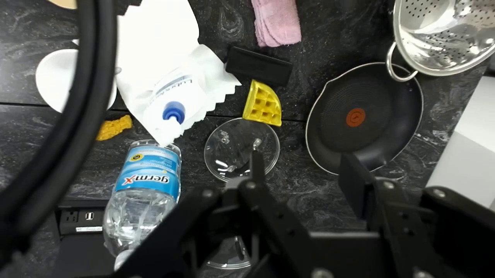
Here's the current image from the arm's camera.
I need the width of the yellow waffle at (263,103). Use a full sentence.
Edge to edge, the yellow waffle at (263,103) spans 7.1 cm.

Along the viewing direction, how far away is the yellow waffle at (263,103)? Use a full sentence.
Looking through the camera, the yellow waffle at (263,103) is about 56.1 cm away.

Camera-to-pink cloth at (276,21) range? Use a full sentence.
From the viewpoint of this photo, the pink cloth at (276,21) is 50.0 cm away.

From where this photo was taken, how far away is the black pan at (347,100)? Use a full sentence.
From the lens, the black pan at (347,100) is about 62.4 cm away.

